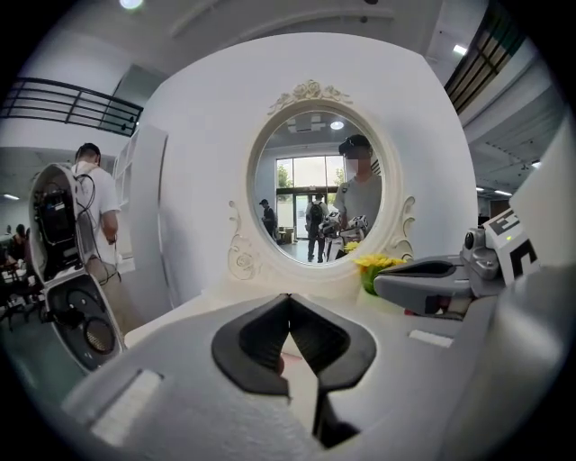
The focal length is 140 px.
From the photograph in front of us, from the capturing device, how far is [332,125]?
39.4 cm

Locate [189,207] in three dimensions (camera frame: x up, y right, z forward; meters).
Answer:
(0.129, -0.575, 0.690)

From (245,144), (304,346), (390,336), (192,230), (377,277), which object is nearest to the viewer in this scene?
(304,346)

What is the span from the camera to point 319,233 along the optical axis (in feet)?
1.480

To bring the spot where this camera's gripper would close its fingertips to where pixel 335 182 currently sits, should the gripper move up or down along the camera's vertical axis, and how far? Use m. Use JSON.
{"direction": "up", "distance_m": 0.211}

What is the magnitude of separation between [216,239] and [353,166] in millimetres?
642

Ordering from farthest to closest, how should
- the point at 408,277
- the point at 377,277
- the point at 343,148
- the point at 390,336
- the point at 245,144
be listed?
the point at 245,144 > the point at 343,148 > the point at 390,336 > the point at 377,277 > the point at 408,277

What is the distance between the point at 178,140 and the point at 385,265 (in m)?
1.348

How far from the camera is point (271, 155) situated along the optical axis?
47.5 centimetres

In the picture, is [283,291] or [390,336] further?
[283,291]

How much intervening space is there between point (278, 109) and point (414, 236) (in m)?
0.620

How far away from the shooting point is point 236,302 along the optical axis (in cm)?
37.0

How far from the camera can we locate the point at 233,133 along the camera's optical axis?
507 millimetres

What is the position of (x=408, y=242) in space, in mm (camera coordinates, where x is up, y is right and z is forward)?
(-39, 354, 321)

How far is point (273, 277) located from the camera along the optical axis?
46.4 centimetres

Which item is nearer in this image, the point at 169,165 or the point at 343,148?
the point at 343,148

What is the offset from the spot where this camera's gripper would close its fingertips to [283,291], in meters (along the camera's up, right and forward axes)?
(-0.163, -0.024, 0.339)

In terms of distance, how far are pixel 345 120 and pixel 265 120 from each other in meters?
0.282

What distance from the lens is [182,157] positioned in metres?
0.709

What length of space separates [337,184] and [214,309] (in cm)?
59.6

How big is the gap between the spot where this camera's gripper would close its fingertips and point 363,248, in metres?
0.340

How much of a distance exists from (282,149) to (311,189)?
0.194 m

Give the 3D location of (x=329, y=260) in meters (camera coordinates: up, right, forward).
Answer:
(-0.103, 0.140, 0.433)

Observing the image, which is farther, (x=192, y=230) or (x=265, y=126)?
(x=192, y=230)

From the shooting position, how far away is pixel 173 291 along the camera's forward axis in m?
0.879

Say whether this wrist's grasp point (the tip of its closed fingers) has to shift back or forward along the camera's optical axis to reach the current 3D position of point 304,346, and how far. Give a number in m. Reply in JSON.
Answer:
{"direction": "back", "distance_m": 0.029}

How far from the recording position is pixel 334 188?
428 mm
